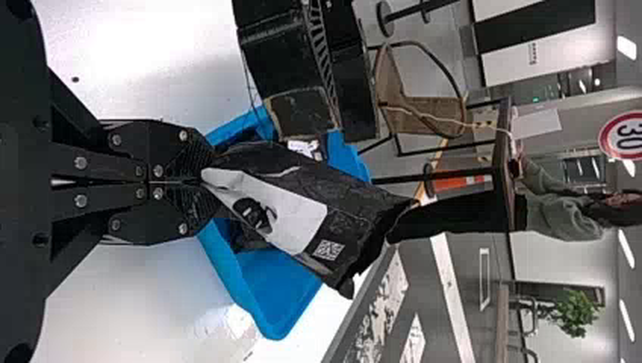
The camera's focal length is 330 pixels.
Which of the spot at <406, 276> or the spot at <556, 126> is the shorter distance from the camera?
The spot at <556, 126>, it seems.
Which of the spot at <471, 273> or the spot at <576, 266> is the shorter distance from the camera?
The spot at <471, 273>, it seems.
Which of the spot at <607, 145> or the spot at <441, 280> is the shorter distance from the camera?
The spot at <607, 145>, it seems.
